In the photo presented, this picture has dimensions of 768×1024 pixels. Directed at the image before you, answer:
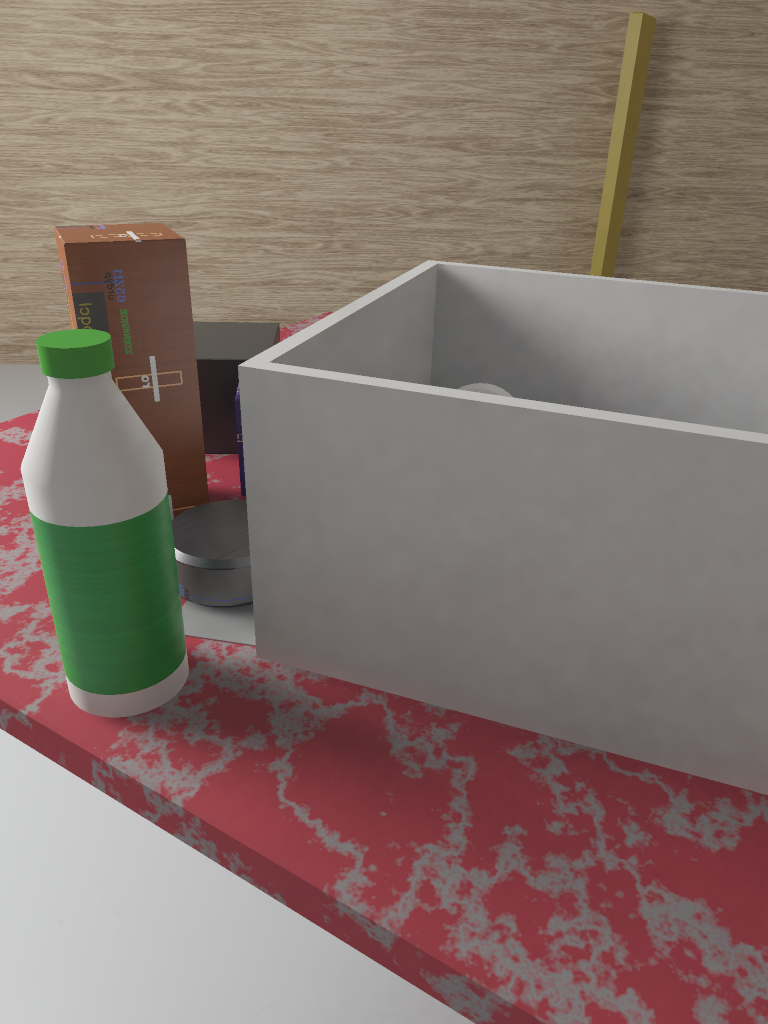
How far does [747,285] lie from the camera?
10.594 feet

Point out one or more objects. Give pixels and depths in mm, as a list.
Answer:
- bottle (104, 533): 337 mm

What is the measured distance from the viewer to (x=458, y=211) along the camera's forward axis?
2.97 meters

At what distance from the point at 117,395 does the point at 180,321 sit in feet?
0.55

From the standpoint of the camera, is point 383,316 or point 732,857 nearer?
point 732,857

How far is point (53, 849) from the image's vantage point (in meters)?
1.11

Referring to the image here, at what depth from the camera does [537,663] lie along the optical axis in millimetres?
366

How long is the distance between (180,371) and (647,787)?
369 millimetres

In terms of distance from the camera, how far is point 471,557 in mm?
353

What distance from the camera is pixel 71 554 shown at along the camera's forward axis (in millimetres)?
340

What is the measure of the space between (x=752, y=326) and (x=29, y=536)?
0.53 metres

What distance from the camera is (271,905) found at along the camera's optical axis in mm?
1048

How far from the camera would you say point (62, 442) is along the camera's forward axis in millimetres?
324

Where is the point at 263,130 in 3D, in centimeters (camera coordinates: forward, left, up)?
(276.9, 43.9, 138.9)

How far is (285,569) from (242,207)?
280.0 centimetres

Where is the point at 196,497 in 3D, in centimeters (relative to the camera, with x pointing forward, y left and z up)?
(54.6, 13.5, 1.0)

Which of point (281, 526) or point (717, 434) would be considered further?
point (281, 526)

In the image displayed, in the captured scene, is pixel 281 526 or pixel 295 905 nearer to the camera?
pixel 295 905
